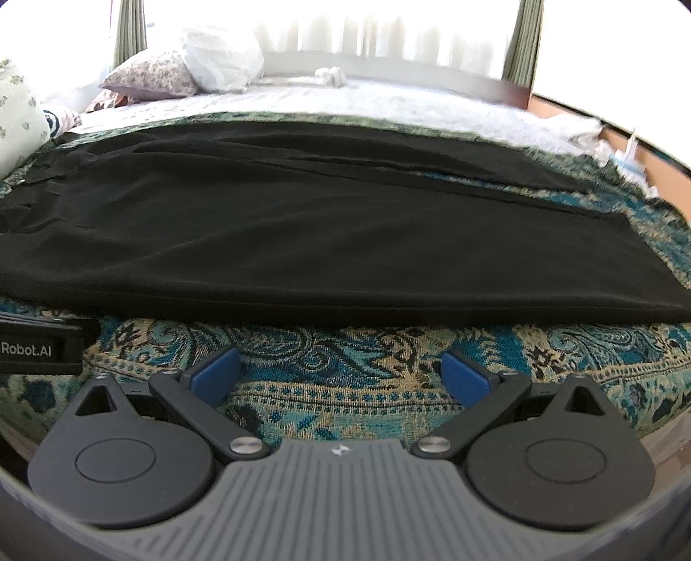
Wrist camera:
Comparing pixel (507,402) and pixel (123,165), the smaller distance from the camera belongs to pixel (507,402).
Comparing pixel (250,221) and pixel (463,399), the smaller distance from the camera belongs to pixel (463,399).
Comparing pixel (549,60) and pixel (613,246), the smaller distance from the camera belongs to pixel (613,246).
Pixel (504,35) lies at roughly 124.1 cm from the camera.
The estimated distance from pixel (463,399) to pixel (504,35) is 196.4 cm.
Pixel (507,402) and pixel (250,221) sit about 21.2 cm from each other.
